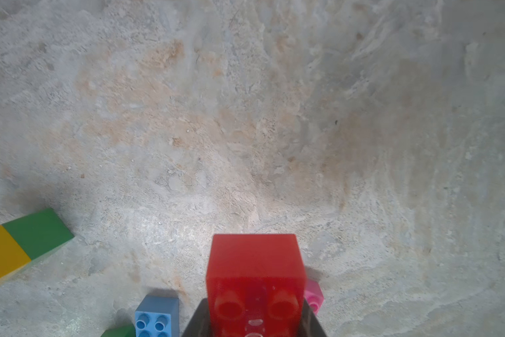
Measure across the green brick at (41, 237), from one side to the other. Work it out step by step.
Real size ≈ 3.2 cm
Edges: (29, 215), (49, 251)
Apparent size = sqrt((49 - 29)^2 + (251 - 215)^2) = 41 px
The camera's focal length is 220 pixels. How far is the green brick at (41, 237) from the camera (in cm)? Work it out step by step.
Distance from the camera = focal length * real size / apparent size = 220 * 3.2 / 41 = 17.2 cm
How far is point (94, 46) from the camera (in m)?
0.172
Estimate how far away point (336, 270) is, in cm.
19.6
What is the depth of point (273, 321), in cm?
7.9
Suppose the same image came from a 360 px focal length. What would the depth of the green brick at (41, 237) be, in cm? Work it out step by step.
Distance from the camera = focal length * real size / apparent size = 360 * 3.2 / 41 = 28.1 cm
